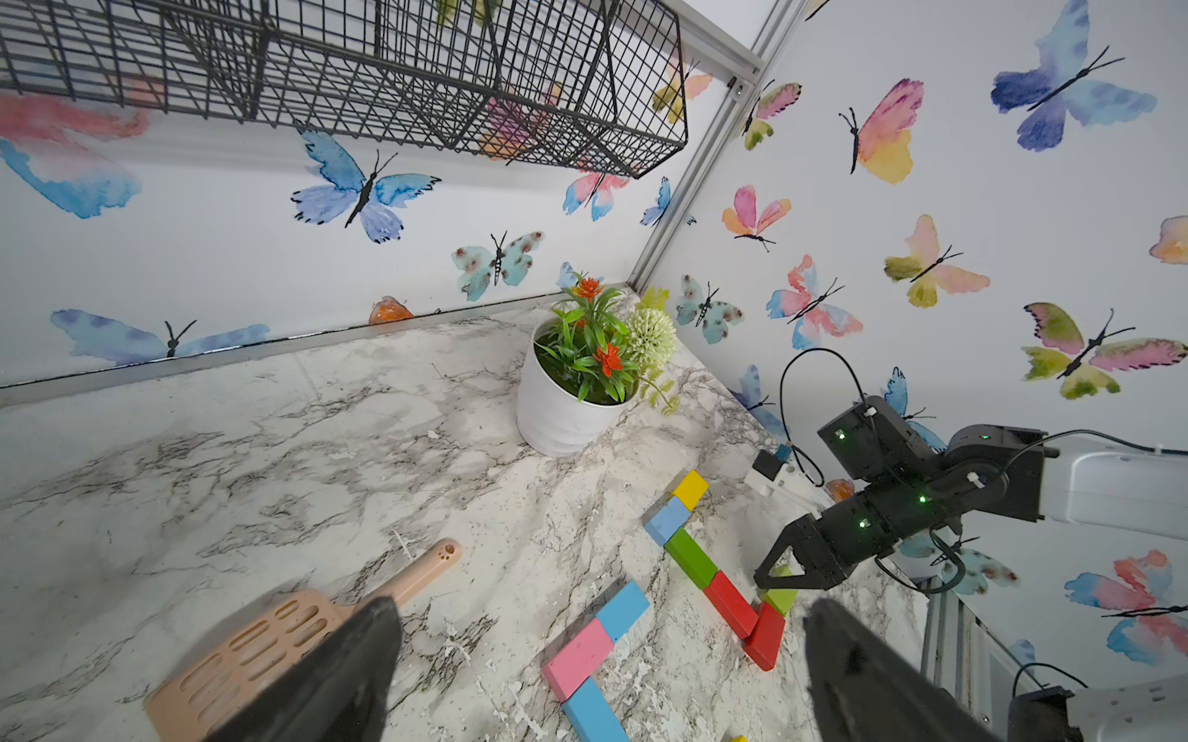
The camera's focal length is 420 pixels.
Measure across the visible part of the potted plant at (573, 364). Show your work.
True span ≈ 15.2 cm
Endpoints: (523, 364), (666, 364)
Apparent span = 666 − 523 = 143 px
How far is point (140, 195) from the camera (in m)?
0.31
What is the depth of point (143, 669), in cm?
25.4
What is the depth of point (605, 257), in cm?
80.3
